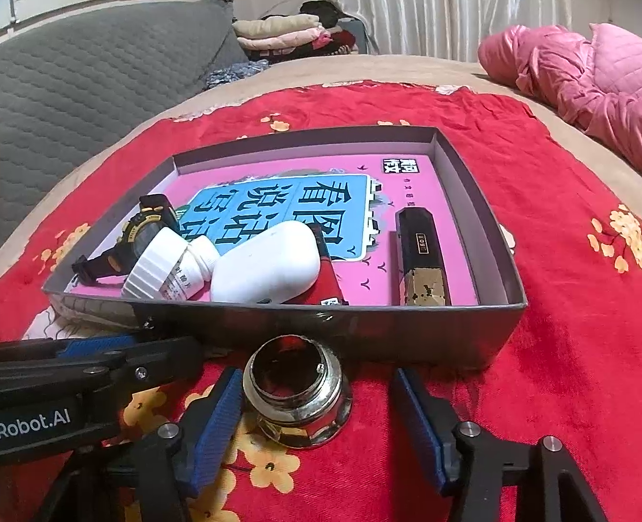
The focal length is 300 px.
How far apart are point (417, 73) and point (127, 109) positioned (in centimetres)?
95.1

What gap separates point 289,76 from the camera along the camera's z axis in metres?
0.89

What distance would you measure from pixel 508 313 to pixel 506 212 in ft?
0.44

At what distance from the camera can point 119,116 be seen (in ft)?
2.37

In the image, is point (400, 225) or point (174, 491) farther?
point (400, 225)

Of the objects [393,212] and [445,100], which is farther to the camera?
[445,100]

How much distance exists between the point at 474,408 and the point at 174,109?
108.0 cm

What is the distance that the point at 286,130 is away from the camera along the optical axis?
1.207ft

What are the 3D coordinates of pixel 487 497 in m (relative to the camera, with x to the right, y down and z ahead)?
(0.038, 0.051, 0.042)

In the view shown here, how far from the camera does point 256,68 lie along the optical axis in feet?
4.06

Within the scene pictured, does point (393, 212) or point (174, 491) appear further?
point (393, 212)

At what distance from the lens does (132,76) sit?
2.431 ft

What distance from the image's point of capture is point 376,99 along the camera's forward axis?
1.457 feet

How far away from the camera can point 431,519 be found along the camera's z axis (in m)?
0.07

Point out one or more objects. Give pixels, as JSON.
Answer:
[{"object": "brass ring fitting", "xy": [298, 397]}]

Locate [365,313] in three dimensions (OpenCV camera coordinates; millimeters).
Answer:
(15, 18, 101)

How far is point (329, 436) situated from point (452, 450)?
5.4 centimetres

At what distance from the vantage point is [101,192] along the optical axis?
35.0 cm
